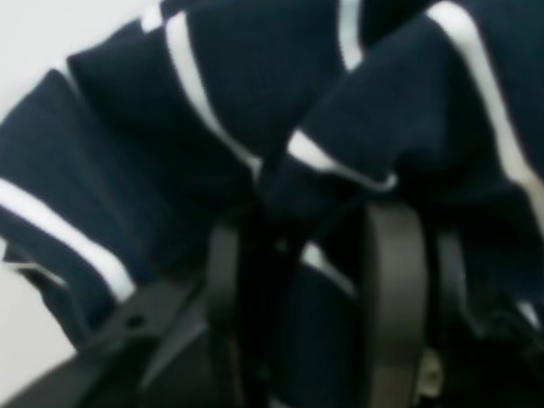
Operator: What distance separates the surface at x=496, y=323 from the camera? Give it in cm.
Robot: roughly 8.1 cm
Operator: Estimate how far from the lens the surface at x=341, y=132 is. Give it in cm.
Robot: roughly 9.3 cm
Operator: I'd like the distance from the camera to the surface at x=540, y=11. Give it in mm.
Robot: roughly 90 mm
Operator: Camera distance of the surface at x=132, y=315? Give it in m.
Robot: roughly 0.090 m
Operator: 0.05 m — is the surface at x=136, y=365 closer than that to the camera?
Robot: no
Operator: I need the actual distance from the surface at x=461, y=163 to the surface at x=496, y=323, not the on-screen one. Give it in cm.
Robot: roughly 2.9 cm
